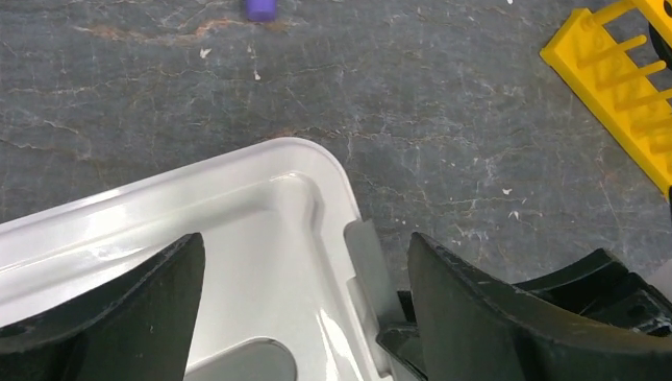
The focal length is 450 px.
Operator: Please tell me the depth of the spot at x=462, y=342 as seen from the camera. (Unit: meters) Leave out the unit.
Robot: 0.098
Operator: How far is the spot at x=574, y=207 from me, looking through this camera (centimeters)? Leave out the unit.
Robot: 48.4
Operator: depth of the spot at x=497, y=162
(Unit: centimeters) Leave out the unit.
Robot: 45.7
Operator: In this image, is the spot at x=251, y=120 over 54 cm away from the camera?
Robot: No.
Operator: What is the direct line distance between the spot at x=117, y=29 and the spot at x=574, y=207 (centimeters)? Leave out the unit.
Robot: 47.0
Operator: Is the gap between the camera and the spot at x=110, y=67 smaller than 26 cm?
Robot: No.
